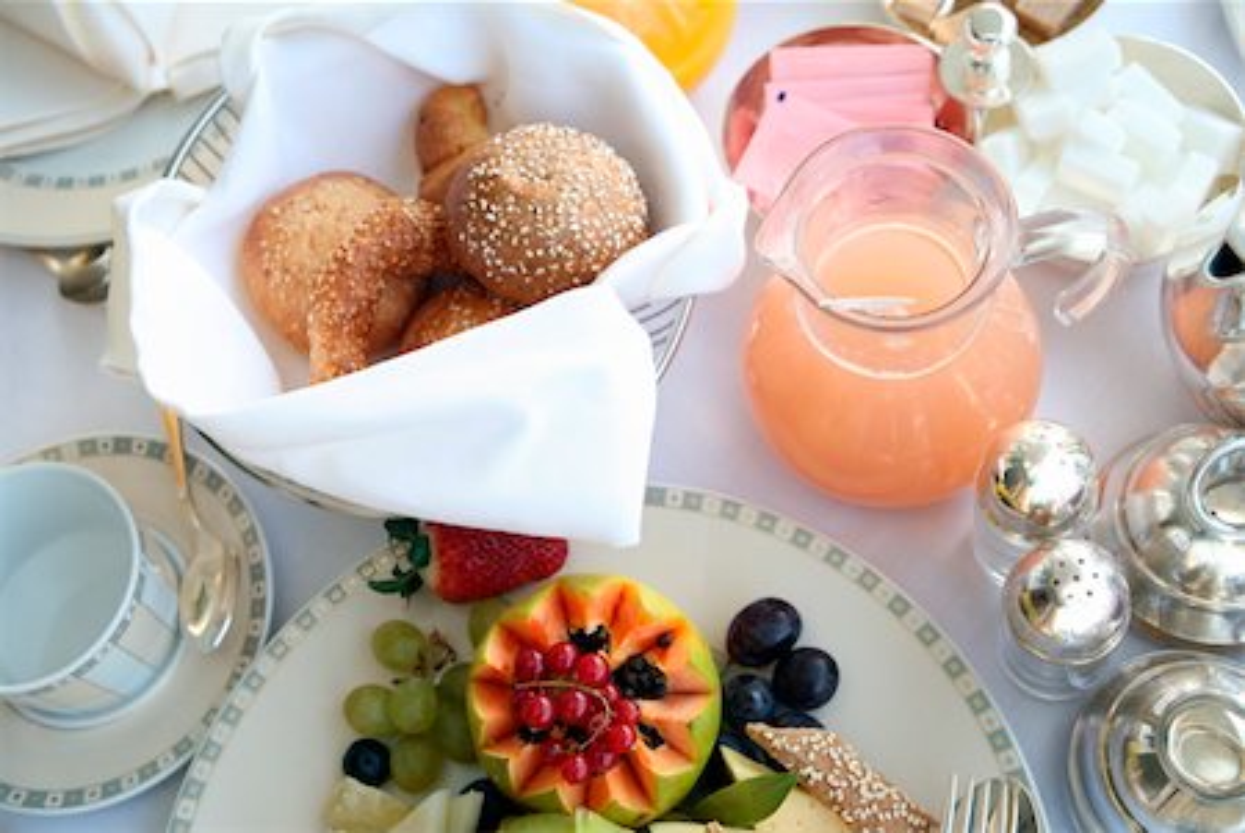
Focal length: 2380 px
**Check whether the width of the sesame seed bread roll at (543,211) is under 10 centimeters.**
yes

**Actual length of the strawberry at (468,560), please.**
around 6.7 centimeters

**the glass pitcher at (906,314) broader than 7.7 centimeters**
yes

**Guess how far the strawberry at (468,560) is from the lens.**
Depth: 81.4 centimeters.

